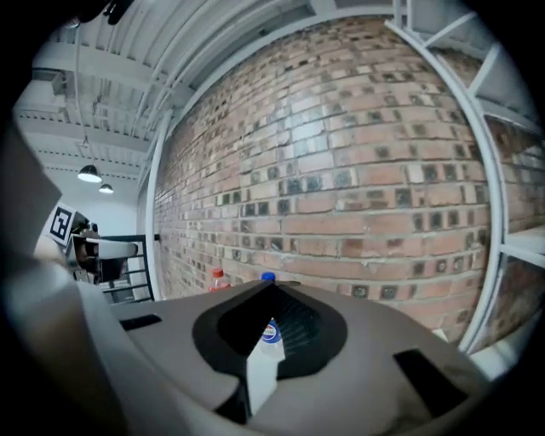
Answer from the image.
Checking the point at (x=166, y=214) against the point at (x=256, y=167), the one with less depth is the point at (x=256, y=167).
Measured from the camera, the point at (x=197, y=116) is 872 mm away.
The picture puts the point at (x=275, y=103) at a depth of 444 mm.
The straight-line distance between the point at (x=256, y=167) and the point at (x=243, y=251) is 336 mm.
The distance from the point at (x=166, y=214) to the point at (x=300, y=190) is 1386 mm.
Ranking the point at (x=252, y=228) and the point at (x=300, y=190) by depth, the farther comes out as the point at (x=252, y=228).
